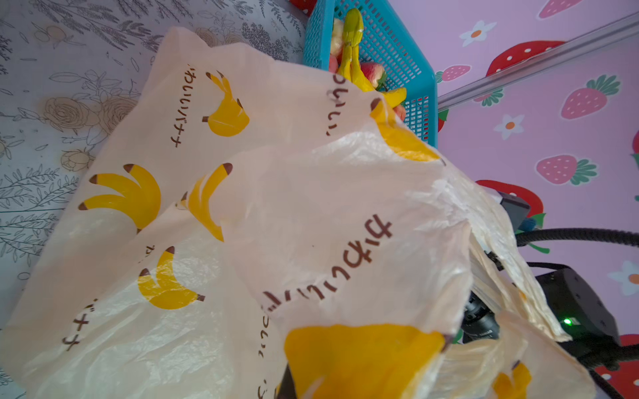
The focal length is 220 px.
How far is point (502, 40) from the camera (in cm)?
51.0
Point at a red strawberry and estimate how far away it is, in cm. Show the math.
Position in the image: (560, 169)
Edge pixels: (566, 182), (567, 155)
Apparent size = √((567 - 566)² + (182 - 155)²) = 27 px
True size ≈ 6.1 cm
Distance from the camera = focal length · true size / apparent size = 220 · 6.1 / 27 = 49.7 cm
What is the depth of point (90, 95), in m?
0.21
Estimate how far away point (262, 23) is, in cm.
34.4
